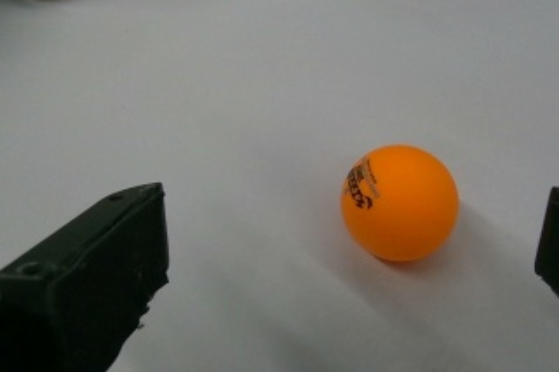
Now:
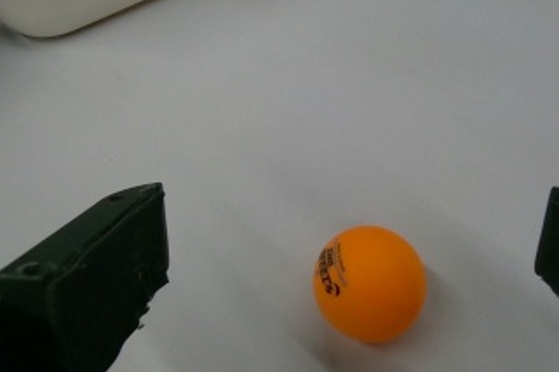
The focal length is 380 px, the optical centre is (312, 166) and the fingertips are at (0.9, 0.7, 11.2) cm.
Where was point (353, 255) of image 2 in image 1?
[385, 168]
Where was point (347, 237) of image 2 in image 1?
[377, 154]
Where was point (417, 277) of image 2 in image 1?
[450, 191]
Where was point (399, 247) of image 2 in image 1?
[432, 163]
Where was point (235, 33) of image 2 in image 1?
out of view
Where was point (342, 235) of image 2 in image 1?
[371, 153]
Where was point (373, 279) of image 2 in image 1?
[407, 189]
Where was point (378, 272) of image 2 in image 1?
[412, 183]
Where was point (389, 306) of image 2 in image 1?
[423, 217]
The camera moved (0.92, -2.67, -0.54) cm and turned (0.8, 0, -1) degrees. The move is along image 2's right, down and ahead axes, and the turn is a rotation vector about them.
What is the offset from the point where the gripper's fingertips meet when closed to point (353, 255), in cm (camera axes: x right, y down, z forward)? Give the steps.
Same point in image 1: (385, 168)
Lens distortion: small
Without the rotation = (385, 168) rotated by (-0.8, 0, 1) degrees = (385, 175)
Parallax in y = 175 - 255 = -80 px
Pixels from centre = 175 - 166 = 9 px
Depth = (focal length * move down - pixels from centre * move ahead) / parallax = (380 * (-2.67) - 9 * (-0.54)) / (-80) = (-1014.6 - (-4.86)) / (-80) = -1009.74 / (-80) = 12.6 cm
Right of the camera = (x - centre x) * depth / focal length = (353 - 312) * 12.6 / 380 = 1.4 cm
Down from the camera = (y - centre y) * depth / focal length = (255 - 166) * 12.6 / 380 = 3.0 cm
Offset = (right, down, depth) - fingertips = (1.4, 3.0, 12.6) - (0.9, 0.7, 11.2) = (0.5, 2.3, 1.4) cm
Would closing now pinch that exact spot? no
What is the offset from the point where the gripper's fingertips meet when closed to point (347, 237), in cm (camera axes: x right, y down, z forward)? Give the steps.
Same point in image 1: (377, 154)
Lens distortion: small
Without the rotation = (377, 154) rotated by (-0.8, 0, 1) degrees = (377, 160)
Parallax in y = 160 - 237 = -77 px
Pixels from centre = 160 - 166 = -6 px
Depth = (focal length * move down - pixels from centre * move ahead) / parallax = (380 * (-2.67) - (-6) * (-0.54)) / (-77) = (-1014.6 - 3.24) / (-77) = -1017.84 / (-77) = 13.2 cm
Right of the camera = (x - centre x) * depth / focal length = (347 - 312) * 13.2 / 380 = 1.2 cm
Down from the camera = (y - centre y) * depth / focal length = (237 - 166) * 13.2 / 380 = 2.5 cm
Offset = (right, down, depth) - fingertips = (1.2, 2.5, 13.2) - (0.9, 0.7, 11.2) = (0.3, 1.8, 2.0) cm
Would closing now pinch that exact spot? no
